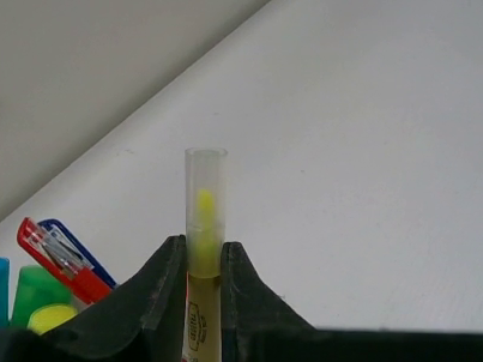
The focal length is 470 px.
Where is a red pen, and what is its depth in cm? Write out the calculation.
Position in the image: (62, 261)
Opposite edges: (52, 273), (72, 250)
Apparent size = sqrt((72 - 52)**2 + (273 - 250)**2) = 30 px
Physical size ~ 1.4 cm
Distance = focal length * physical size / apparent size = 470 * 1.4 / 30 = 21.9 cm
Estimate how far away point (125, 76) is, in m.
0.52
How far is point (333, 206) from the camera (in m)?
0.39
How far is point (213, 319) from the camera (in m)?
0.15
